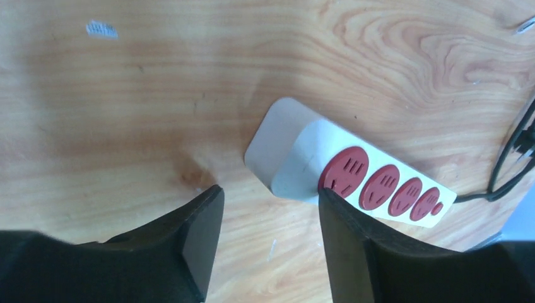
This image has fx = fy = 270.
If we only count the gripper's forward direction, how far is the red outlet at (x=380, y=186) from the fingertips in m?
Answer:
0.019
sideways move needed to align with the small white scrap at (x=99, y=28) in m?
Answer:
0.059 left
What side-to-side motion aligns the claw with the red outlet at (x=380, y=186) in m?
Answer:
0.072 right
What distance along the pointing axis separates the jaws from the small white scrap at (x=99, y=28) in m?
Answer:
0.010
